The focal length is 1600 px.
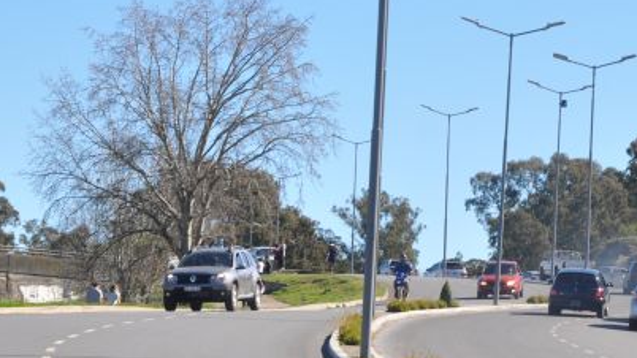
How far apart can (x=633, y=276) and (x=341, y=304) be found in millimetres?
19639

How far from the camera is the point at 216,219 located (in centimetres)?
7050

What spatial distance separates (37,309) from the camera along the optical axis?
4242 centimetres

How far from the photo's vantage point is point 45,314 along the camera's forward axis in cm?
3876

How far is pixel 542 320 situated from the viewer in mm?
46847

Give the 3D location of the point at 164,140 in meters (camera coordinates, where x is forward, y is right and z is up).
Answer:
(68.91, -6.61, 1.65)

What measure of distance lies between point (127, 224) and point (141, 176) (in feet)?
9.01

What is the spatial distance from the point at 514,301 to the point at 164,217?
15.8 metres

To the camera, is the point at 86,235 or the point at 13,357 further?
the point at 86,235

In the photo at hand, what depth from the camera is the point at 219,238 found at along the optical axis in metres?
71.3

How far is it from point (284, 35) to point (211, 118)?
4811 mm

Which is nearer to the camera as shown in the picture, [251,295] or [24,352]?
[24,352]

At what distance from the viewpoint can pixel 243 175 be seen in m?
69.1

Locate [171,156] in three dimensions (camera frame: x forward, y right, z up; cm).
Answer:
(6956, -633, 99)

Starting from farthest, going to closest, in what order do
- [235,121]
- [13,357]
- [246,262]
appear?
[235,121], [246,262], [13,357]

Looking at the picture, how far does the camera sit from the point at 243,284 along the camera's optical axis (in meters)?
46.7

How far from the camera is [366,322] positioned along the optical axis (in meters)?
25.9

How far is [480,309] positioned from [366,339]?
89.8ft

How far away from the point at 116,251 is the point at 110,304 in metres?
18.5

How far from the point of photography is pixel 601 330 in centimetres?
4323

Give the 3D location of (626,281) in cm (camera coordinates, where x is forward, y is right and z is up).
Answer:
(7741, 1505, -498)

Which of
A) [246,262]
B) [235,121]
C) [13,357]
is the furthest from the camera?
[235,121]

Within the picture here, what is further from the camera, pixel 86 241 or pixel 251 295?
pixel 86 241
